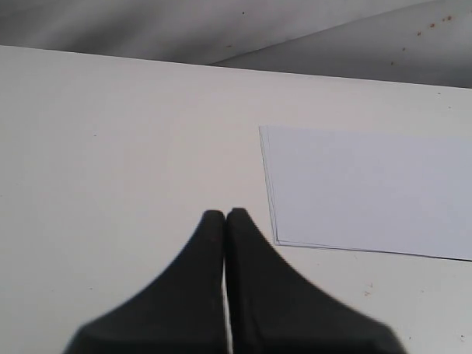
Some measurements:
1. In 3D, how far are the fingertips from the paper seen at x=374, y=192 (m)? Just the number.
0.344
